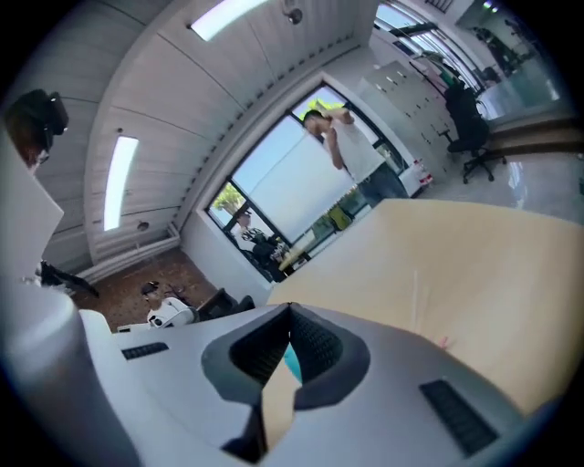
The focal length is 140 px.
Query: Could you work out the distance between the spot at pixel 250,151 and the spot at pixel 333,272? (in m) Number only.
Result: 2.706
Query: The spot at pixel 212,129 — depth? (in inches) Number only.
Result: 64.8
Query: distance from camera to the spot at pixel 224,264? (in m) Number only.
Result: 2.795
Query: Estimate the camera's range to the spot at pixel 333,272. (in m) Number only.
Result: 0.579
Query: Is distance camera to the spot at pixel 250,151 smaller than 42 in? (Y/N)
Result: N
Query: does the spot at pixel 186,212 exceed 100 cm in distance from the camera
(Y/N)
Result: Y
